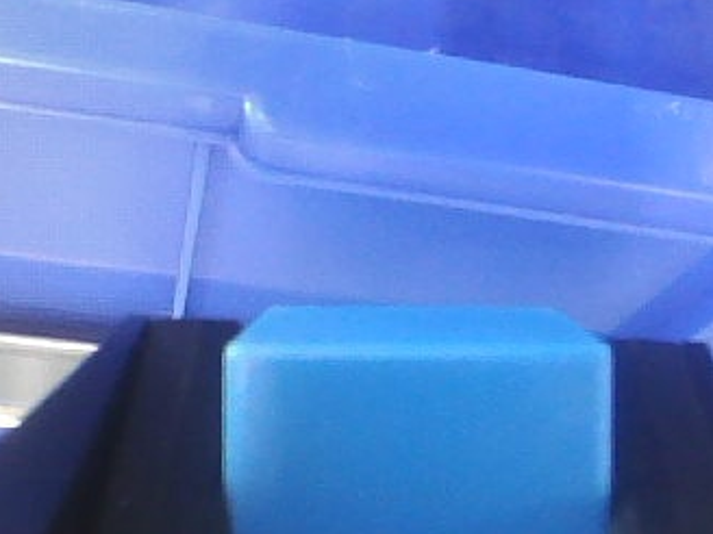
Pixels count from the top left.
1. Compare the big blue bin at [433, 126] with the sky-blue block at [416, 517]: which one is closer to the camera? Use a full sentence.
Looking at the big blue bin at [433, 126] and the sky-blue block at [416, 517], what sits nearer the lens is the sky-blue block.
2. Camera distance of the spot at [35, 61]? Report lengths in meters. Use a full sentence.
The spot at [35, 61] is at a depth of 0.176 m.
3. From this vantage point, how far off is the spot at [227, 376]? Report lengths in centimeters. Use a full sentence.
The spot at [227, 376] appears at a camera distance of 9.5 cm.
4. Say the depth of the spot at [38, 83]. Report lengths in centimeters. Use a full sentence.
From the viewpoint of this photo, the spot at [38, 83] is 17.8 cm away.
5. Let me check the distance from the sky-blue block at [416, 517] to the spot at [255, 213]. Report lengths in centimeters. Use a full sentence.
The spot at [255, 213] lies at a distance from the sky-blue block at [416, 517] of about 14.9 cm.
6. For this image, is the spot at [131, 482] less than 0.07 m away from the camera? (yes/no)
No
